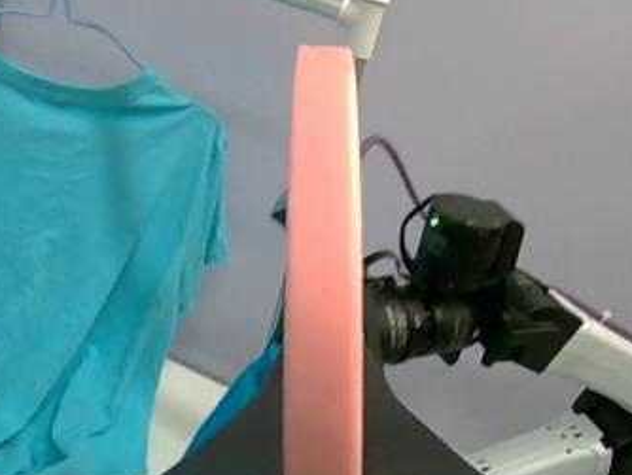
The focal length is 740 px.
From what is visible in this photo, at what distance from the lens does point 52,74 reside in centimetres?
102.2

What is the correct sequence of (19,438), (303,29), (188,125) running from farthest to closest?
(303,29), (188,125), (19,438)

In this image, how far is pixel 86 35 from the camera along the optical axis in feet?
3.248

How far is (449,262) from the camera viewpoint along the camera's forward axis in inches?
20.33

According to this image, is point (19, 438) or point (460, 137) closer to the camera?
point (19, 438)

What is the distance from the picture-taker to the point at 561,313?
0.569 metres

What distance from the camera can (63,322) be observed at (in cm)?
80.2

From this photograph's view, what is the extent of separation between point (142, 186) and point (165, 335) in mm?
183

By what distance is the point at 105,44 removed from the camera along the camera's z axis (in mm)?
985

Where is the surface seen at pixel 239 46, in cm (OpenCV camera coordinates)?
(-9.4, -23.5, 92.3)

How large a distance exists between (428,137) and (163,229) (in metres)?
0.327

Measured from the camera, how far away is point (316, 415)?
0.066 metres

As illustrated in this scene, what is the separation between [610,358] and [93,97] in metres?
0.555

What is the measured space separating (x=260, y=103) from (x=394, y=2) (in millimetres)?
209

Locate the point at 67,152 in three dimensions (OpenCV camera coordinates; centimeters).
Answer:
(-25.3, -8.6, 76.1)

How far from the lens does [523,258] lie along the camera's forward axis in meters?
0.886

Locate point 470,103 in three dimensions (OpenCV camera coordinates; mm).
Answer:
(178, -154, 849)

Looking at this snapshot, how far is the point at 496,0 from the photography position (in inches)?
31.84

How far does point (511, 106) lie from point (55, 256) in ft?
1.730

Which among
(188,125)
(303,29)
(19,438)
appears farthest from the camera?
(303,29)

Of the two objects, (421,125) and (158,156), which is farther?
(421,125)

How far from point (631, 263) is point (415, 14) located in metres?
0.381

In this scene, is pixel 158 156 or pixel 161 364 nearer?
pixel 158 156
